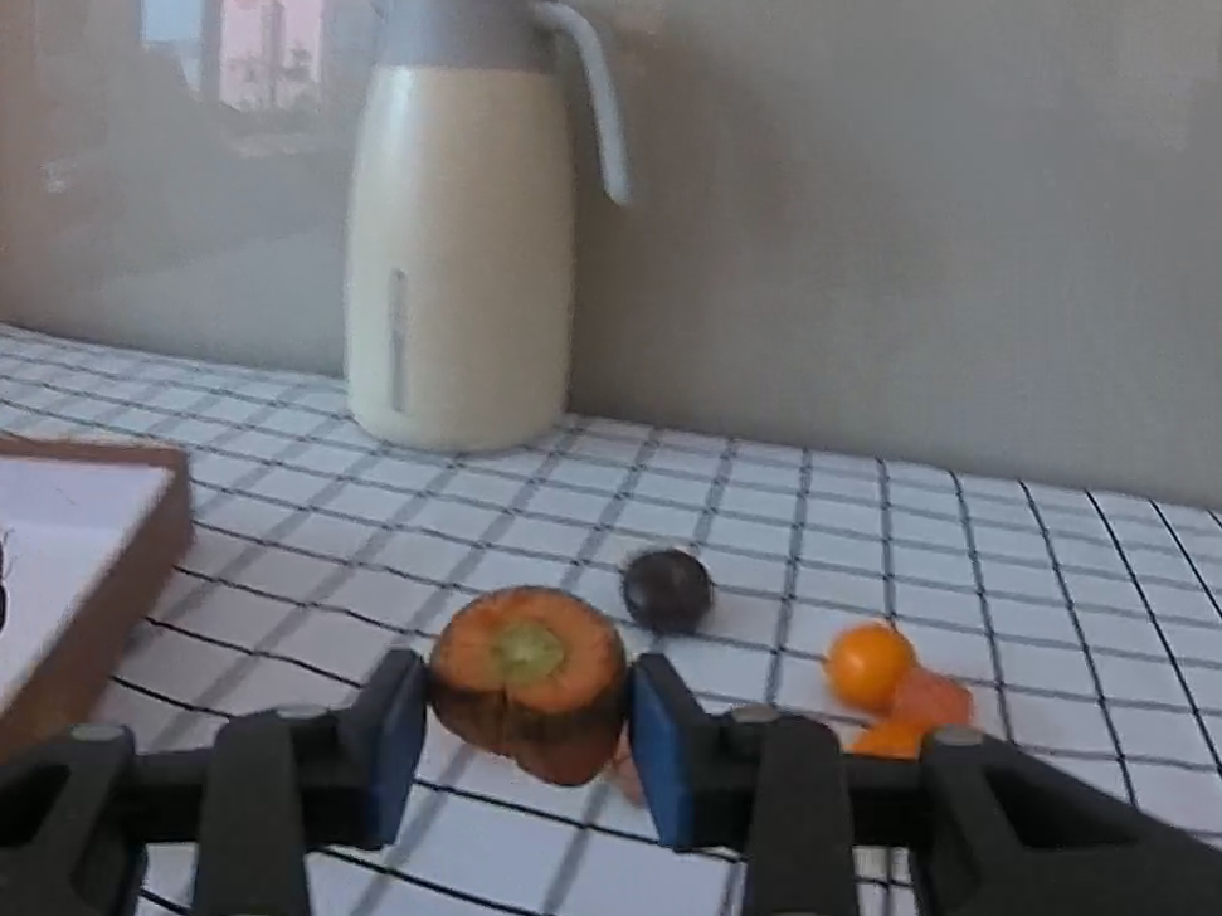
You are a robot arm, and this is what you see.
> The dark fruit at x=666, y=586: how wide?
about 1.4 inches
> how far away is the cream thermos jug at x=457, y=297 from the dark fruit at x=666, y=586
about 8.3 inches
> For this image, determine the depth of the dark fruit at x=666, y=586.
about 14.4 inches
